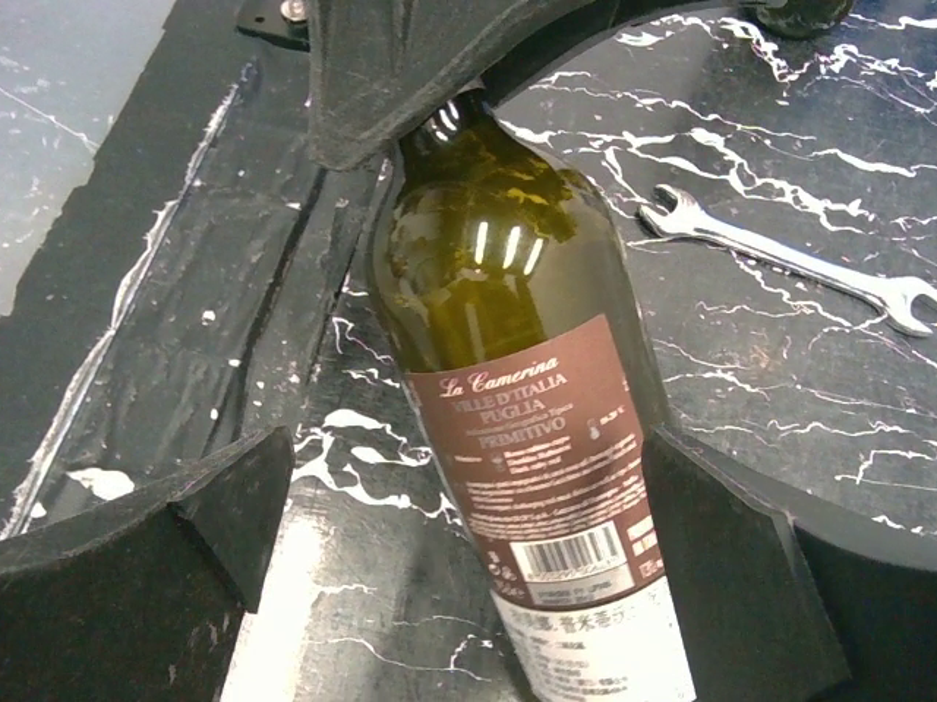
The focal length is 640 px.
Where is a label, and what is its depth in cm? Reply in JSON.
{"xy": [530, 423], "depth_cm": 16.2}
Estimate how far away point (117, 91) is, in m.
0.367
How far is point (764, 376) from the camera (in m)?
0.324
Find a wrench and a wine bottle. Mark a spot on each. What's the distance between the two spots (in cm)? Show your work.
Wrench: at (685, 223), depth ≈ 35.4 cm
Wine bottle: at (501, 285), depth ≈ 15.6 cm
Offset in the image plane ≈ 12.6 cm
Depth offset = 35.4 - 15.6 = 19.8 cm
Total distance = sqrt(offset in the image plane^2 + depth offset^2) = sqrt(12.6^2 + 19.8^2) = 23.5 cm
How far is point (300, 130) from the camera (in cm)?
37.1
